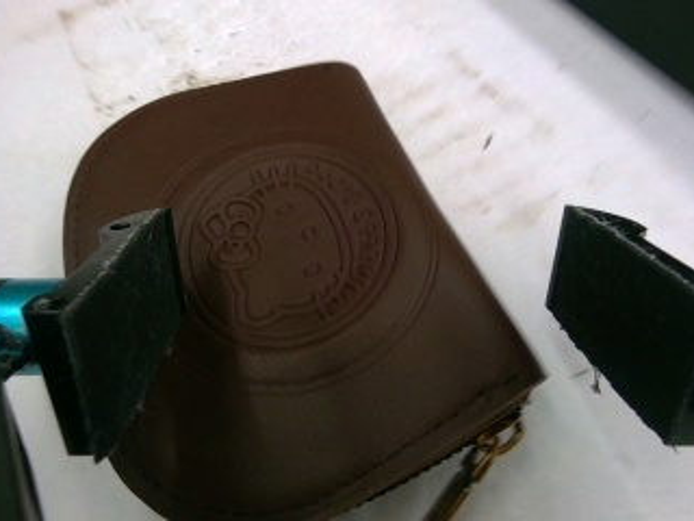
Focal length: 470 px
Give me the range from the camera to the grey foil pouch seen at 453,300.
No grey foil pouch in view, so I can't say.
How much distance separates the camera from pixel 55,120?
15.8 cm or so.
